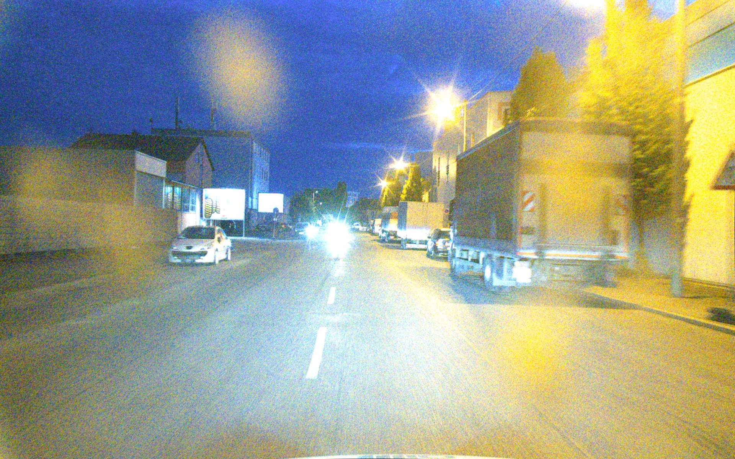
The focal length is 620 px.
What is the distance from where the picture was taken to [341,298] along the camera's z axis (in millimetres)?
13006

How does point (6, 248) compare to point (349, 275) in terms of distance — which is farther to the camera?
point (6, 248)

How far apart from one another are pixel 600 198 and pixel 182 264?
48.0 ft

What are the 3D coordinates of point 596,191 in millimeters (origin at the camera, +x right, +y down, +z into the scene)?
(4907, -724, 13607)

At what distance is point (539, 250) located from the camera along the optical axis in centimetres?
1339

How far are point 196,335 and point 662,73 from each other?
15749 millimetres

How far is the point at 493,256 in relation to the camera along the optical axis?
1585 centimetres

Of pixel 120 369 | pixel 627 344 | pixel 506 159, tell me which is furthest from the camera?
pixel 506 159

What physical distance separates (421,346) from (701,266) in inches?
542

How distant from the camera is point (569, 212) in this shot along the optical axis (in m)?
13.6

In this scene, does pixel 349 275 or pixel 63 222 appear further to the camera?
pixel 63 222

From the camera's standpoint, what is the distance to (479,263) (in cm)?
1768

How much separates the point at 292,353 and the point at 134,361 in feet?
5.68

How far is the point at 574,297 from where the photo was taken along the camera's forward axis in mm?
14888

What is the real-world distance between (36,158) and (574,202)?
38045 millimetres

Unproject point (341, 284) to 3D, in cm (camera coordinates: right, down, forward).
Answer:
(-83, 145, 1610)

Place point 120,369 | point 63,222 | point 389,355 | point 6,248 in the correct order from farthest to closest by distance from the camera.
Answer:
point 63,222, point 6,248, point 389,355, point 120,369

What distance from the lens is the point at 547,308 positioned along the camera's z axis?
40.1ft

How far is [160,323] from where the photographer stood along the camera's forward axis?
31.4 feet

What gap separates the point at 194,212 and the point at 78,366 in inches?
2059

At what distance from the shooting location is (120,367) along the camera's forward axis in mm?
6444

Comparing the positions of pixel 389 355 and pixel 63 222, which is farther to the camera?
pixel 63 222

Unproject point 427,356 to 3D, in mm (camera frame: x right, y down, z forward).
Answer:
(632, 1453, 7213)
